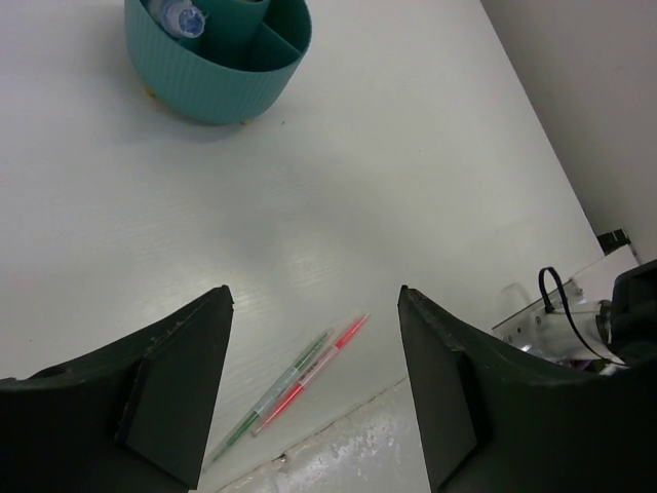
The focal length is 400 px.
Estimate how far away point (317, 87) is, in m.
0.453
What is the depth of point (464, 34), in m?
0.631
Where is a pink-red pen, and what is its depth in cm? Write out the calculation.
Pixel: (326, 356)
Opposite edges: (254, 434), (366, 314)
Size in the image = sqrt((366 - 254)^2 + (434 - 314)^2) = 164 px
True size: about 14.7 cm
Depth = focal length * true size / size in the image = 400 * 14.7 / 164 = 35.9 cm
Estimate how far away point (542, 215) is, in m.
0.581
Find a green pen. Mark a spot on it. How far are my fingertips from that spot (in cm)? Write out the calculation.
Where the fingertips would meet: pixel (314, 296), depth: about 14.9 cm
Green pen: pixel (281, 385), depth: about 33.3 cm
Ahead = object depth - fingertip depth = 33.3 - 14.9 = 18.4 cm
Right of the fingertips: about -3.5 cm
Down from the fingertips: about 9.7 cm
Straight-line distance = sqrt(ahead^2 + right^2 + down^2) = sqrt(18.4^2 + (-3.5)^2 + 9.7^2) = 21.1 cm
